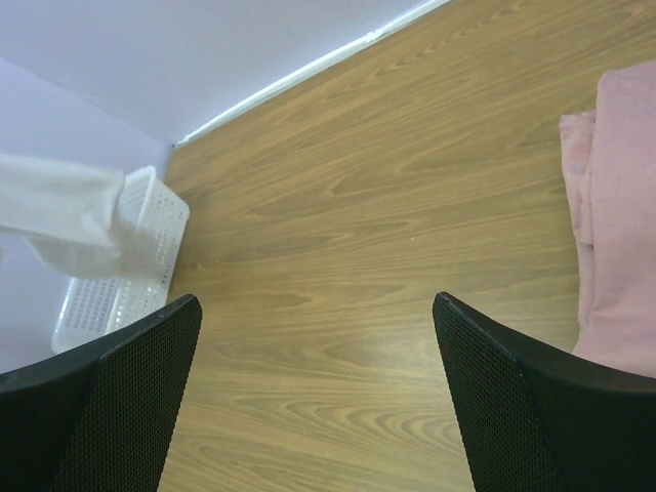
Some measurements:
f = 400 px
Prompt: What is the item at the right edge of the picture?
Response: Folded pink cloth

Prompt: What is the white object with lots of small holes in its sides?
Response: It is a plastic basket.

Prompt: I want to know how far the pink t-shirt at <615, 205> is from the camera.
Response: Roughly 243mm

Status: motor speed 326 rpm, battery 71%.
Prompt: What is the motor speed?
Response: The motor speed is 326 rpm.

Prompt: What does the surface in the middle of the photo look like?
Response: It is a brown surface with a wood-grain pattern.

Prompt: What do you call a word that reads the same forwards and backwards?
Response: It is called a palindrome.

